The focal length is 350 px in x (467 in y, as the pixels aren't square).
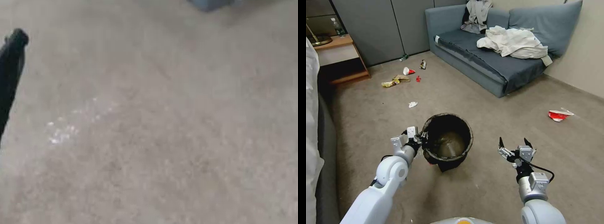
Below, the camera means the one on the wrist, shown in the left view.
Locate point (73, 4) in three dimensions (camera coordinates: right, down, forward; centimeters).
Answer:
(-18.9, -20.4, 87.8)

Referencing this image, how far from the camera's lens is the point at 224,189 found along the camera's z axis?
555mm

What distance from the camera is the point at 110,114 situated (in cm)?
64.6

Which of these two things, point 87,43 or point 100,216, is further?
point 87,43

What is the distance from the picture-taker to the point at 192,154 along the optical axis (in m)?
0.596

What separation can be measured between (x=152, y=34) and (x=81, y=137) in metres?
0.283

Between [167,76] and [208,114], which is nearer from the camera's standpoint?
[208,114]

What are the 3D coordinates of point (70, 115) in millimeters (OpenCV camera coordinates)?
(-141, 4, 644)

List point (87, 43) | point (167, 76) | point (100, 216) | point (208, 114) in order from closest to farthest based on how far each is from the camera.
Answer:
1. point (100, 216)
2. point (208, 114)
3. point (167, 76)
4. point (87, 43)

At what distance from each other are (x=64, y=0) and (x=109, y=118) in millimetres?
360

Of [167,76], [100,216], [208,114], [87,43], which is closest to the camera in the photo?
[100,216]

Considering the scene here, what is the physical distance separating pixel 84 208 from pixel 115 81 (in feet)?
0.743

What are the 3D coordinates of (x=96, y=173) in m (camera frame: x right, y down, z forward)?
(-0.082, 0.071, 0.567)

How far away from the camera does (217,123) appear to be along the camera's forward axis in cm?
63.9

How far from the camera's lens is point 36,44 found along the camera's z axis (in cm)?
77.2

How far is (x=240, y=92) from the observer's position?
0.690 meters

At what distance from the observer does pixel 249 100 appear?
679 mm

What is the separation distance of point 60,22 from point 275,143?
0.511 meters

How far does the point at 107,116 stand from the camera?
644 millimetres

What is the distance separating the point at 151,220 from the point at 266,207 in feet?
0.563

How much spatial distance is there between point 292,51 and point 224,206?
1.251 ft

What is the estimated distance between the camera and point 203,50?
0.771 meters

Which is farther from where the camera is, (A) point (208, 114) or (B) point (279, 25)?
(B) point (279, 25)
